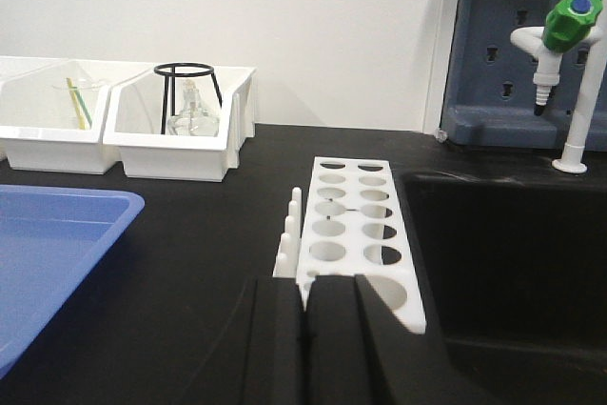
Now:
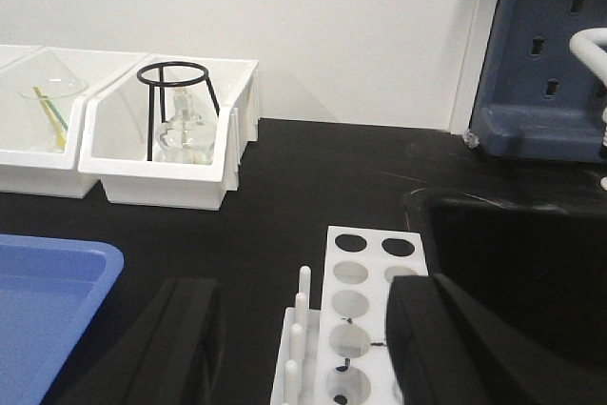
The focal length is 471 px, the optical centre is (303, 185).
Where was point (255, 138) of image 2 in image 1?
[252, 135]
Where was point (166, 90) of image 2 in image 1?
[178, 82]
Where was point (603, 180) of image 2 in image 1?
[554, 162]
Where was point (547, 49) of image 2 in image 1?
[500, 56]
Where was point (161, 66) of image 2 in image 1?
[173, 66]
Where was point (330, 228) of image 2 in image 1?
[316, 158]
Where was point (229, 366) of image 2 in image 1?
[234, 274]
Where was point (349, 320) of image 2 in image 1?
[330, 199]
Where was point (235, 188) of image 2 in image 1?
[236, 166]
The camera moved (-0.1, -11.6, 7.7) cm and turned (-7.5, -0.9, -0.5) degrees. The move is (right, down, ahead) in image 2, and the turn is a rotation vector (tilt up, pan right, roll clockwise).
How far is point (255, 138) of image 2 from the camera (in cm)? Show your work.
Match in image 1: (252, 135)
Lens distortion: small
Without the rotation = (252, 135) rotated by (7.5, 0.9, 0.5) degrees = (259, 71)
Disparity in y = 71 - 138 = -67 px
Pixels from centre = 71 - 185 = -114 px
Depth = (focal length × move down - pixels from centre × move ahead) / disparity = (471 × (-11.6) - (-114) × 7.7) / (-67) = (-5463.6 - (-877.8)) / (-67) = -4585.8 / (-67) = 68.4 cm
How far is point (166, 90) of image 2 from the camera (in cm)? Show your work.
Match in image 1: (178, 82)
Lens distortion: small
Without the rotation = (178, 82) rotated by (7.5, 0.9, 0.5) degrees = (182, 15)
Disparity in y = 15 - 90 = -75 px
Pixels from centre = 15 - 185 = -170 px
Depth = (focal length × move down - pixels from centre × move ahead) / disparity = (471 × (-11.6) - (-170) × 7.7) / (-75) = (-5463.6 - (-1309)) / (-75) = -4154.6 / (-75) = 55.4 cm
